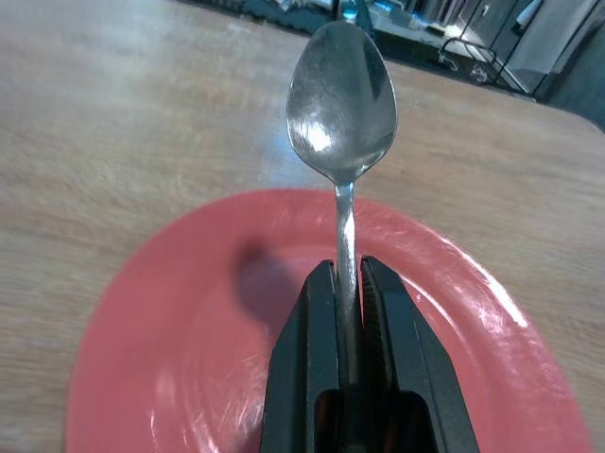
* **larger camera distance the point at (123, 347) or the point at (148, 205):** the point at (148, 205)
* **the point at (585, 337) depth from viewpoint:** 229mm
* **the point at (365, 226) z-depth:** 217mm
